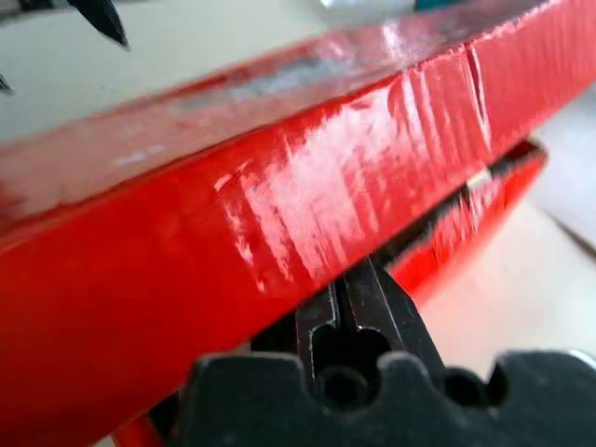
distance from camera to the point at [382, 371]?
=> 6 cm.
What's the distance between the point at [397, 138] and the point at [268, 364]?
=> 5 cm.
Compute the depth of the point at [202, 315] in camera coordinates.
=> 8 cm.
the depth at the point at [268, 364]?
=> 6 cm.
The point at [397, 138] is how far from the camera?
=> 8 cm.
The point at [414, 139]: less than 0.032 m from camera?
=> No.
